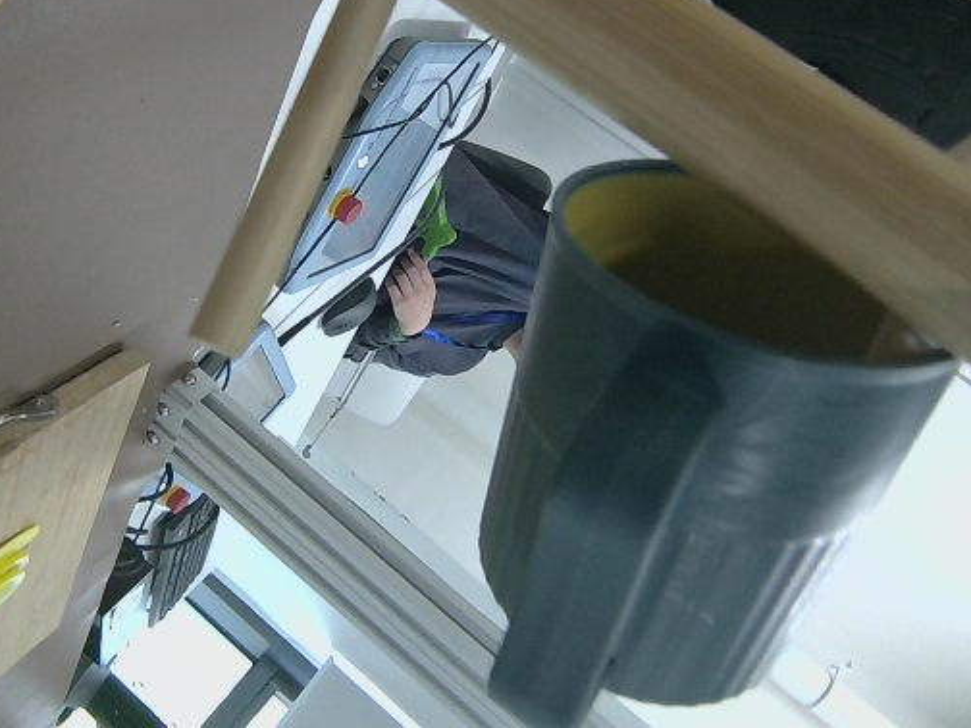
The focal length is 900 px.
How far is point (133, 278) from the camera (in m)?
0.454
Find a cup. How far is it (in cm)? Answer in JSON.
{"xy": [677, 459], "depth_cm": 14.7}
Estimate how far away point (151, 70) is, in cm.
35.0
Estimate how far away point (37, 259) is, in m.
0.371
